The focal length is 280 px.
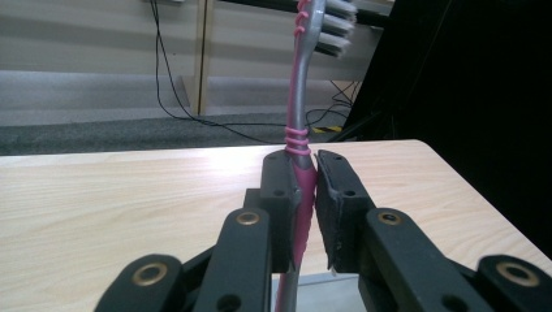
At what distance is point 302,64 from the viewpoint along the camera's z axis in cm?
9.8

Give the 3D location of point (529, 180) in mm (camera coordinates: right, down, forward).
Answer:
(808, 76, 895)

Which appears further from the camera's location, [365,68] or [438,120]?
[365,68]

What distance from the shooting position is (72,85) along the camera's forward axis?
150.7cm

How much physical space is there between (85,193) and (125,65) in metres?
1.153

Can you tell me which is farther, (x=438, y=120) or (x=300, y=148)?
(x=438, y=120)

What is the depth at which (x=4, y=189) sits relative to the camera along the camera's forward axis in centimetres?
30.5

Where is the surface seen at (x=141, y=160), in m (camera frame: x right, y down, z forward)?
(-0.182, 0.006, 0.380)

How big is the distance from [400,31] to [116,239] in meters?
1.436

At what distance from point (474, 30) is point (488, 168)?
499 mm

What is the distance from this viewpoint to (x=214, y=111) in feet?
5.605

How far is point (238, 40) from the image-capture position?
141.9 cm

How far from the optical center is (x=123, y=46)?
121.5 cm

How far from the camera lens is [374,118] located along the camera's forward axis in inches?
59.46

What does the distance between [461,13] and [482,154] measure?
52.9cm

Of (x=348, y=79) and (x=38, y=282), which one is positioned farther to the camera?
(x=348, y=79)

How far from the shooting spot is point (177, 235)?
12.21 inches
